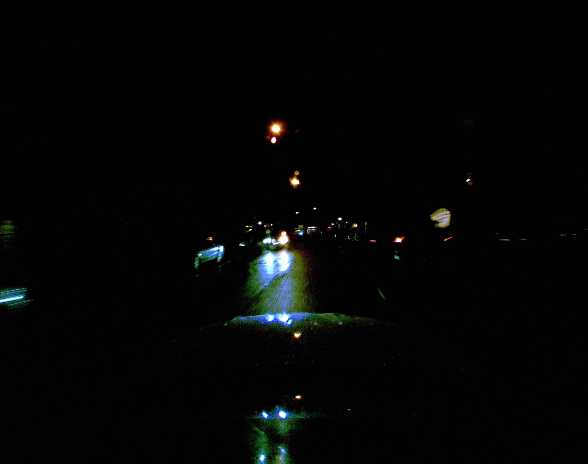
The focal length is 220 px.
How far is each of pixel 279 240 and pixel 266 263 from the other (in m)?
10.3

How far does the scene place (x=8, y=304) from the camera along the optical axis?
3.52 meters

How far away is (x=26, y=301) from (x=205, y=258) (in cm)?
686

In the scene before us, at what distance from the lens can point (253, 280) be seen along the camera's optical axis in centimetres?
703

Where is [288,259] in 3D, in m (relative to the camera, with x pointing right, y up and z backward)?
(-0.49, -1.51, -11.44)

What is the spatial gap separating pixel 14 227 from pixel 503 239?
27.9 meters

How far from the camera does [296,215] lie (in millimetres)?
47006

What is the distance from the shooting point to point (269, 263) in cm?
1045

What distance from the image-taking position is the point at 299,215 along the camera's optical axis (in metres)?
47.0

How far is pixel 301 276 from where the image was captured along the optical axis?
7.35 metres

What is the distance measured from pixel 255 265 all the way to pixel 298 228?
37113mm

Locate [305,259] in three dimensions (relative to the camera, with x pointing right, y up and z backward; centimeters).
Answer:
(34, -143, -1095)

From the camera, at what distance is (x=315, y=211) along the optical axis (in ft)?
159

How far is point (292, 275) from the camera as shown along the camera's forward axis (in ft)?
24.5

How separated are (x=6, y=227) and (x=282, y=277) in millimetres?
9636

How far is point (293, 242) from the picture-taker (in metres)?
46.9

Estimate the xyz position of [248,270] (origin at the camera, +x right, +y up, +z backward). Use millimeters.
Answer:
(-1970, -1582, -8769)

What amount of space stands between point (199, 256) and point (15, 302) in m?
6.75
